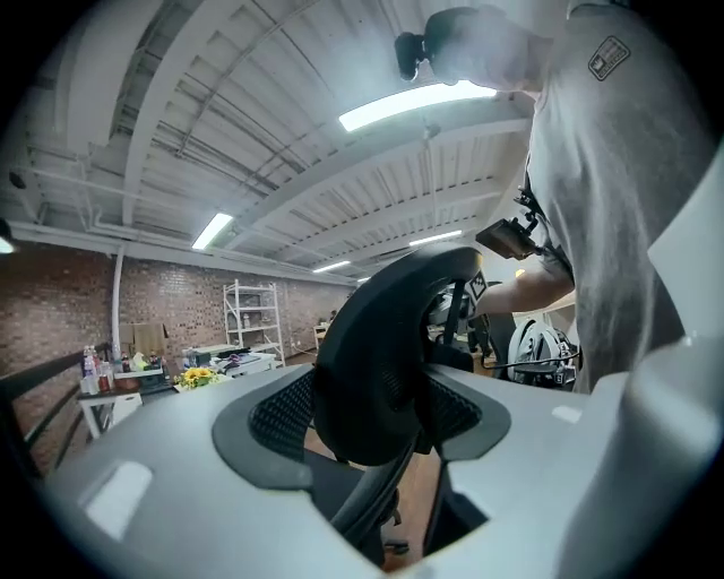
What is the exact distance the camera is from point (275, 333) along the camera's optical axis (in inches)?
163.42

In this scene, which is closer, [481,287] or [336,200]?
[481,287]

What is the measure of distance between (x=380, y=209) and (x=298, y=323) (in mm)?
4066

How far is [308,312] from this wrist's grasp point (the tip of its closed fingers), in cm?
583.8

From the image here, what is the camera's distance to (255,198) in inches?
87.51

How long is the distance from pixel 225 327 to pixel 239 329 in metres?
0.494

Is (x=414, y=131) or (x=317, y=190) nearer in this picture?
(x=414, y=131)

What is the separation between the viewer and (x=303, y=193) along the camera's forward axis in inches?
79.55

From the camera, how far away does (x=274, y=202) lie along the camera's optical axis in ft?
7.233

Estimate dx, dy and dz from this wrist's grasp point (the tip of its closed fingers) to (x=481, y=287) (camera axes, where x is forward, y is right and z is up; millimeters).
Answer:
(244, 269, 49)

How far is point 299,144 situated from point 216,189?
138.6 centimetres

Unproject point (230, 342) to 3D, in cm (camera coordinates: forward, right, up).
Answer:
(293.3, -278.0, -117.9)

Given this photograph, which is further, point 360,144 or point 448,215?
point 448,215

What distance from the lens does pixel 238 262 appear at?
349.5 cm

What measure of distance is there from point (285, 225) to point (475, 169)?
368.0 centimetres

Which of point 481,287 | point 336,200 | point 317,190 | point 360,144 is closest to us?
point 481,287

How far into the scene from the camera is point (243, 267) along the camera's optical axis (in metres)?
3.617

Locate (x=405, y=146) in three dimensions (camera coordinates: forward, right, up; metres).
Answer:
(1.461, 0.439, 1.458)

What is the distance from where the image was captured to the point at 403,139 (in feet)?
4.687

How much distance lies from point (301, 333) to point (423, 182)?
16.715 ft

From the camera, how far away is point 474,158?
198.5 cm

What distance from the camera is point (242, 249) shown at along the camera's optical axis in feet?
12.178

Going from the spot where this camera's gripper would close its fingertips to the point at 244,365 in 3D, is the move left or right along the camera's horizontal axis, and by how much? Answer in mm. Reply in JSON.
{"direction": "left", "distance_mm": 1128}

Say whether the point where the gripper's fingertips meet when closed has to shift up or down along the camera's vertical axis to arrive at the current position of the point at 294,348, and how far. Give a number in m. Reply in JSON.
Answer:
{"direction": "down", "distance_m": 1.832}

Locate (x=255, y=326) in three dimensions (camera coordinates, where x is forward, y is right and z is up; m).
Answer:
(3.654, -2.613, -0.979)

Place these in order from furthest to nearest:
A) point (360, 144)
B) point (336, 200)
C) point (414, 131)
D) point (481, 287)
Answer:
point (336, 200) → point (360, 144) → point (414, 131) → point (481, 287)

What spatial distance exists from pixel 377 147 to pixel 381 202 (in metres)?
1.520
